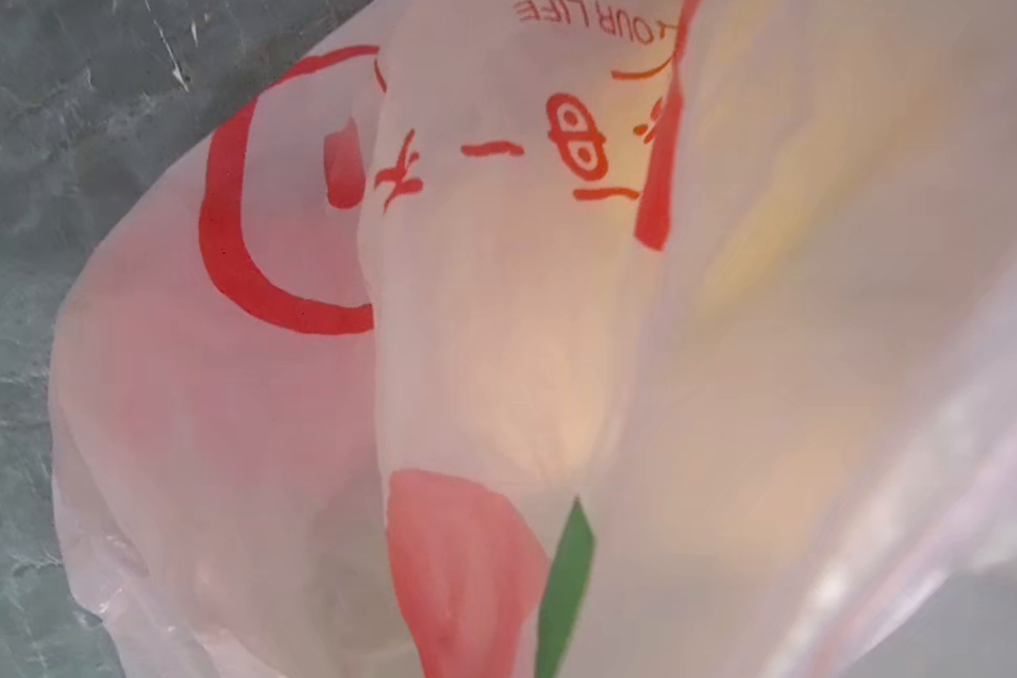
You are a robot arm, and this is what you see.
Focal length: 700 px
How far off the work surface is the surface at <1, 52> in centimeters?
approx. 0.0 centimetres
